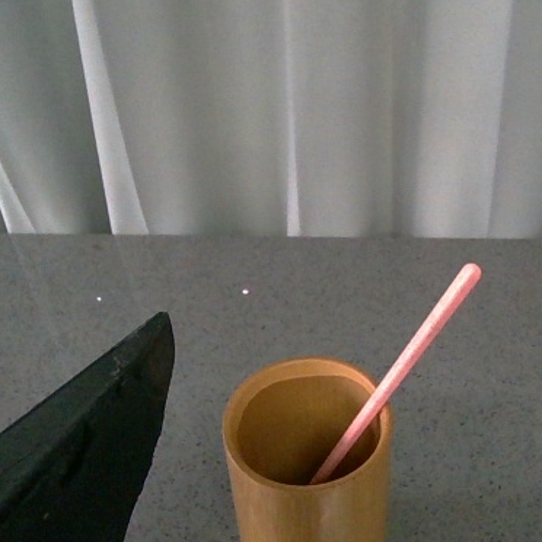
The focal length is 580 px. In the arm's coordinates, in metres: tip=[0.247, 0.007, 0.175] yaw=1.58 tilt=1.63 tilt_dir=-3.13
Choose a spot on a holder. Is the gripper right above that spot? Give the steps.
Holder: pixel (311, 462)
Where the gripper would land: below the picture
Offset right in the picture ≈ -0.039 m
Offset up in the picture ≈ 0.147 m
Picture right, in the arm's axes = (cos(yaw), sin(yaw)) = (cos(1.58), sin(1.58)) = (-0.009, 1.000)
Picture up, in the arm's axes = (-sin(yaw), cos(yaw)) = (-1.000, -0.009)
Move = offset right × picture right + offset up × picture up = -0.039 × (-0.009, 1.000) + 0.147 × (-1.000, -0.009) = (-0.147, -0.040) m
Target = tip + move = (0.247, 0.007) + (-0.147, -0.040) = (0.100, -0.033) m
Length of the move = √((-0.147)² + (-0.040)²) = 0.152 m
Lined up (within 0.02 m)? 0.152 ≥ 0.02, so no
